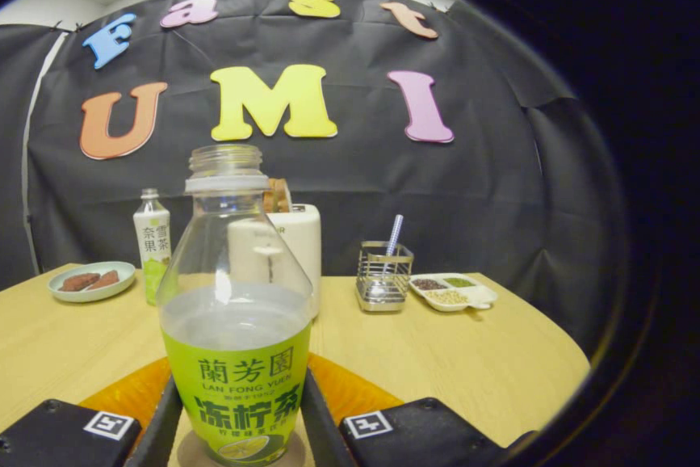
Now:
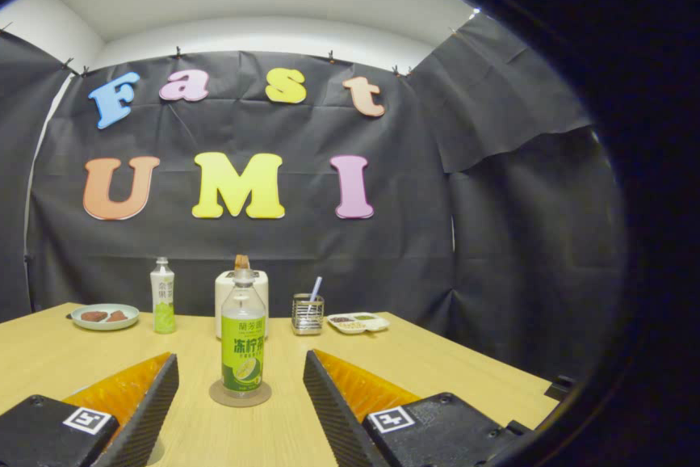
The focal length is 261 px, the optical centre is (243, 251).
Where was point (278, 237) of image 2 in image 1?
[331, 162]
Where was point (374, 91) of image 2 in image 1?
[418, 16]
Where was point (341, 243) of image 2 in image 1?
[416, 173]
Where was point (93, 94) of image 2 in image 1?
[87, 42]
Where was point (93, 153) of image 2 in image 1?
[90, 93]
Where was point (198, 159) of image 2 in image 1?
[214, 76]
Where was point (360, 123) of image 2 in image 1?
[413, 42]
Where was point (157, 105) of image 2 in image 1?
[159, 34]
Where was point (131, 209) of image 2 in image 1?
[135, 142]
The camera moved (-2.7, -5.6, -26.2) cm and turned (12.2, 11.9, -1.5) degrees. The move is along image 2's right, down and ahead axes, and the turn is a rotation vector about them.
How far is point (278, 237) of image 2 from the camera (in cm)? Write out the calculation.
Same point in image 1: (331, 162)
Lens distortion: too large to triangulate
Depth: about 93.2 cm
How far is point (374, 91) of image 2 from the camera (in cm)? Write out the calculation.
Same point in image 1: (418, 16)
Lens distortion: too large to triangulate
Depth: about 90.3 cm
